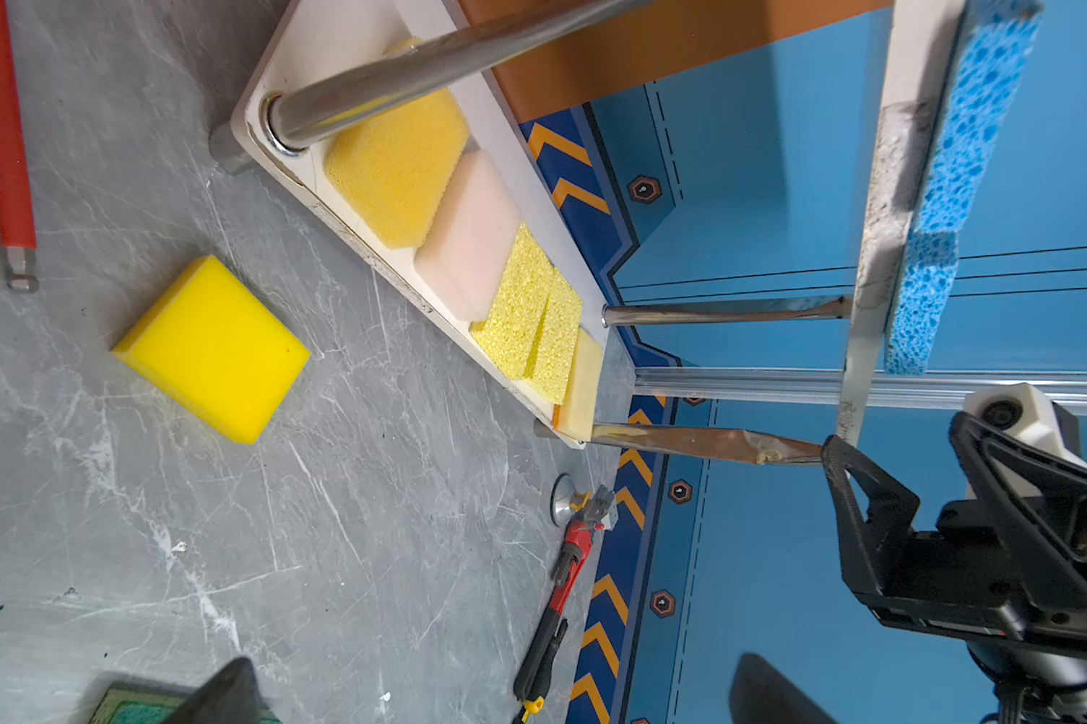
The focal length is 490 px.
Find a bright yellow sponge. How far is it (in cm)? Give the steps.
Pixel: (507, 333)
Endpoints: (494, 362), (532, 237)
Span in the image = √((532 - 494)² + (362 - 237)²) = 131 px
Real span ≈ 12.4 cm
Depth = focal length · real span / span in the image = 490 · 12.4 / 131 = 46.4 cm
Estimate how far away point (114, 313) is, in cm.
26.7
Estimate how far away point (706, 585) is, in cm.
84.8
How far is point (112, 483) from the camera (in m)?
0.269
